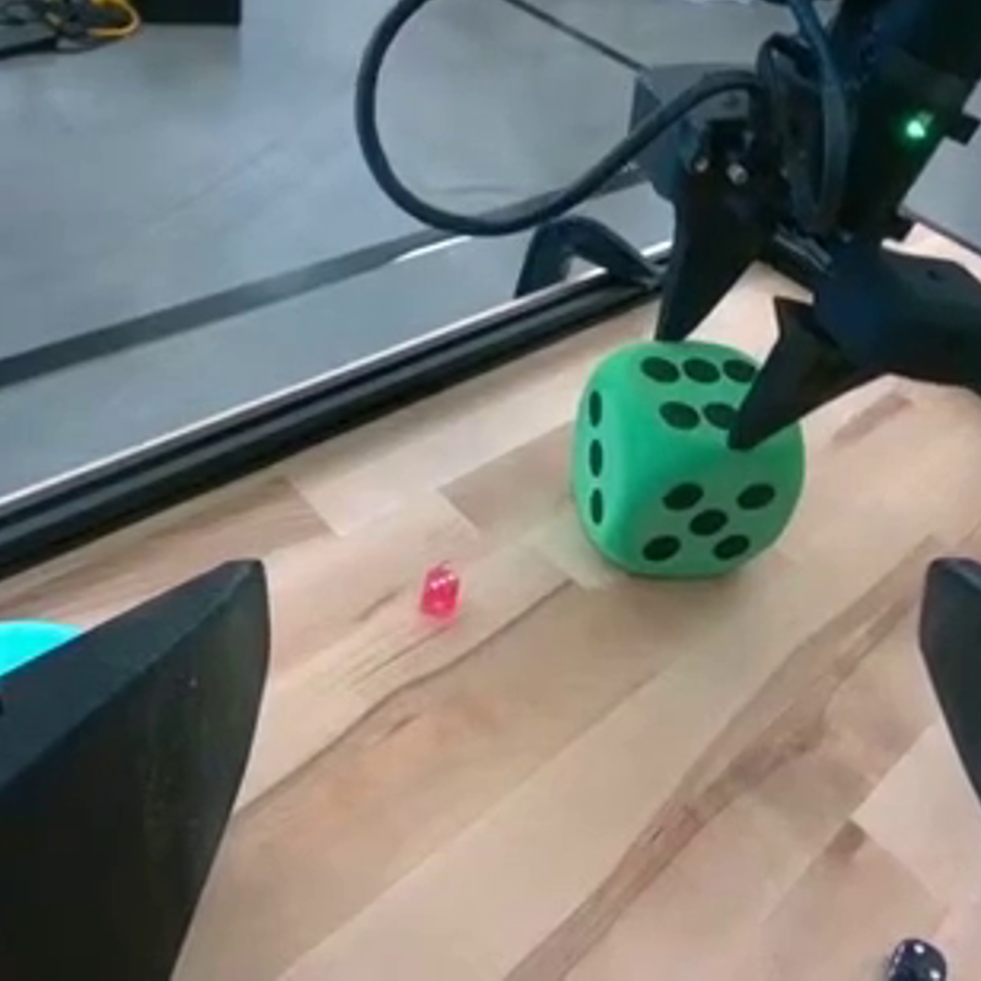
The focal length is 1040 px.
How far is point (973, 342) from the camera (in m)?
0.332
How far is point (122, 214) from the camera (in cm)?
214.3
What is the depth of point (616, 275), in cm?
62.2
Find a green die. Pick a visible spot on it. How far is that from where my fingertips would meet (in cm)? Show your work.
Where the fingertips would meet: at (605, 598), depth ≈ 11.0 cm
Green die: at (686, 501), depth ≈ 43.2 cm
Ahead = object depth − fingertip depth = 43.2 − 11.0 = 32.2 cm
Right of the fingertips ≈ 6.4 cm
Down from the fingertips ≈ 1.6 cm
Distance = √(ahead² + right² + down²) = √(32.2² + 6.4² + 1.6²) = 32.9 cm
